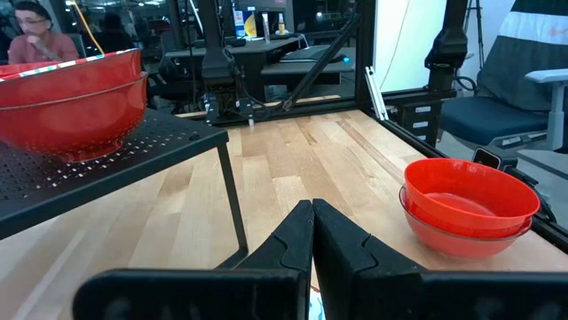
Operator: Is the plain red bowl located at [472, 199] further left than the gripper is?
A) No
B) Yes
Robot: A)
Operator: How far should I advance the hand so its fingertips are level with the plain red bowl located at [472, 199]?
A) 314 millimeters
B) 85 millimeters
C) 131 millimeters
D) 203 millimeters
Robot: D)
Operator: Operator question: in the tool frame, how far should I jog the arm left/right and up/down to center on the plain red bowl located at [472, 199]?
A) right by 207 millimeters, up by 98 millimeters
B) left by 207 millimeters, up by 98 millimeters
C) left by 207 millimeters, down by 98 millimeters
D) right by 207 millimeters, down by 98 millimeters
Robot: D)
